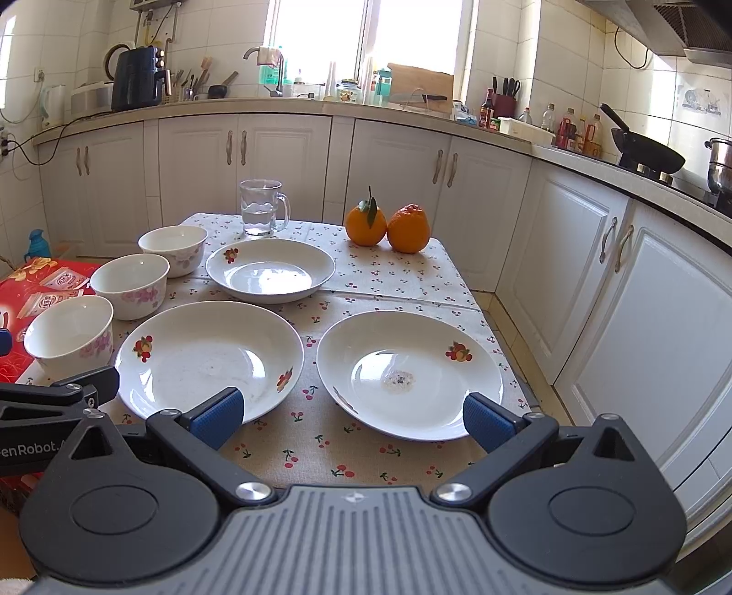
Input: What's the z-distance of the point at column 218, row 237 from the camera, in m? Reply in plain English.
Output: Its depth is about 0.6 m.
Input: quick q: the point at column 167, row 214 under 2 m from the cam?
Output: yes
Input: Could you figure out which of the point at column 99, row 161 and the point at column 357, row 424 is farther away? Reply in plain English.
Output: The point at column 99, row 161, by depth.
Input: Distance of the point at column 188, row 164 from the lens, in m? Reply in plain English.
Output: 1.2 m from the camera.
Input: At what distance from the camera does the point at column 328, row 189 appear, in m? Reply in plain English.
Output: 1.3 m, roughly.
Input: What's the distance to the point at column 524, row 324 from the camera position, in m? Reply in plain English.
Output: The camera is 1.2 m from the point at column 524, row 324.
